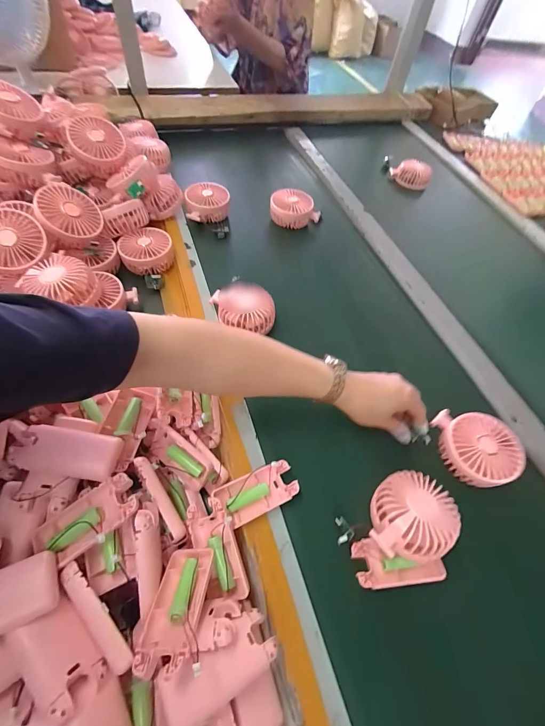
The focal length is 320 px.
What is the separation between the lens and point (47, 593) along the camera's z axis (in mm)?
257

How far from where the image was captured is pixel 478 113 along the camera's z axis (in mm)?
1038

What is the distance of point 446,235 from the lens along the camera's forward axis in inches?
39.64

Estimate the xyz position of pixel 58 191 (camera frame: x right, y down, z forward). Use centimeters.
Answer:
(-31.4, -25.2, 47.0)

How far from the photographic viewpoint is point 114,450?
0.324 m

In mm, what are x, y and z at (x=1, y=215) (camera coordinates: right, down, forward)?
(-374, -204, 442)

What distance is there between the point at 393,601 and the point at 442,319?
44.0cm

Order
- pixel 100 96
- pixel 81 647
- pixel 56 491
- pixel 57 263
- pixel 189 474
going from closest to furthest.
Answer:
pixel 81 647
pixel 56 491
pixel 189 474
pixel 57 263
pixel 100 96

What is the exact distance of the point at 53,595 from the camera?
0.258 meters

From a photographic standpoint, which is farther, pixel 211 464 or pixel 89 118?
pixel 89 118

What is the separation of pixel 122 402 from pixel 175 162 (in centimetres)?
73.8

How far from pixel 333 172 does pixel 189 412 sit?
72.4 centimetres

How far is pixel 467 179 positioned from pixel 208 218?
72.1cm

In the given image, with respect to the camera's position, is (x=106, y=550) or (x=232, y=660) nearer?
(x=232, y=660)

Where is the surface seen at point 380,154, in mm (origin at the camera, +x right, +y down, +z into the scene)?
(329, -635, 976)

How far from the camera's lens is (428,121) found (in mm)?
1011

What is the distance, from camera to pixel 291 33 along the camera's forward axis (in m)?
1.082

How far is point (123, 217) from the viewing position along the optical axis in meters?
0.533

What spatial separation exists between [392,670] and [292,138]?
1.117 metres

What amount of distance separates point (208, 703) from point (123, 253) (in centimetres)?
55.6

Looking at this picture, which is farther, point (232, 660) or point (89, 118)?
point (89, 118)

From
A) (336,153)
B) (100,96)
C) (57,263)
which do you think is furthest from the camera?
(336,153)

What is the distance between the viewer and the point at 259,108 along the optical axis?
887mm
